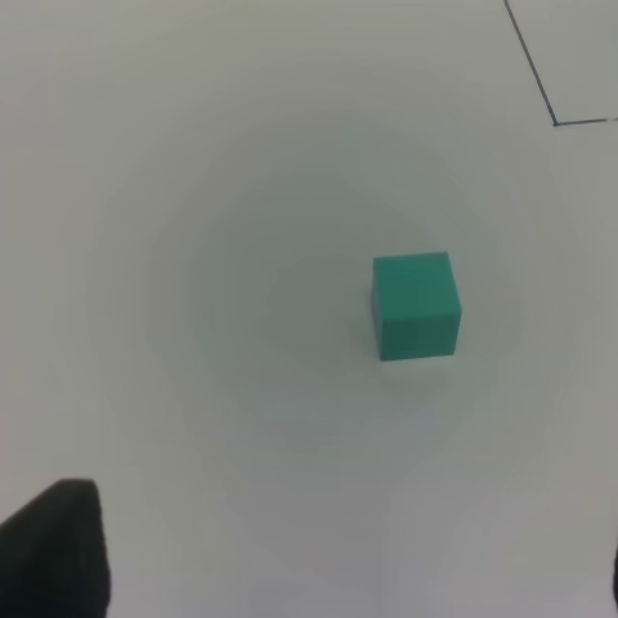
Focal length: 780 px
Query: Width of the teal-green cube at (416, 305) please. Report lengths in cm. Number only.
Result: 4.3
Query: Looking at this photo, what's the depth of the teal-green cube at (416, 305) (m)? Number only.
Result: 0.395
